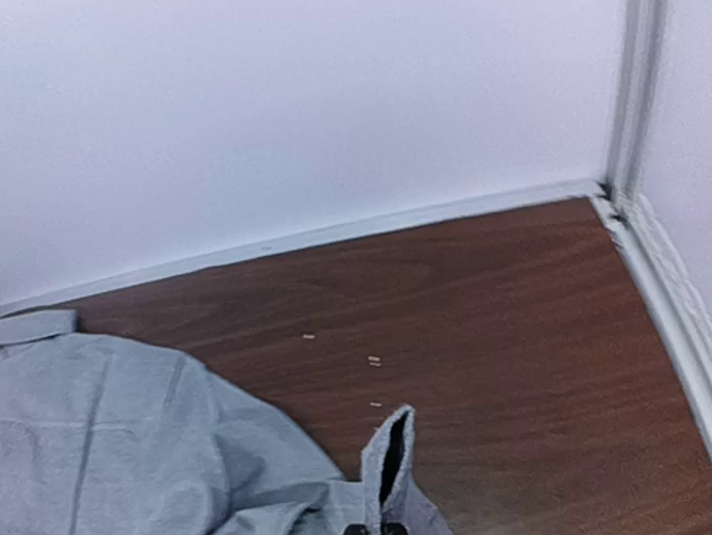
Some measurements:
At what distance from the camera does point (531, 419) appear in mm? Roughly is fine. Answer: about 305 millimetres
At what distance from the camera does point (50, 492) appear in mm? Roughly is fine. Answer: about 330 millimetres
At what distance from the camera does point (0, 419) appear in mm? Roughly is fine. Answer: about 383 millimetres
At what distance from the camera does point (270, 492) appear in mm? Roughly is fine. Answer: about 308 millimetres
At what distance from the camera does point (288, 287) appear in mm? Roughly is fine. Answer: about 427 millimetres
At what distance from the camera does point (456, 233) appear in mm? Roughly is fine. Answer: about 428 millimetres
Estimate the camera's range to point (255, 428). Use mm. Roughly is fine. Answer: about 343 millimetres
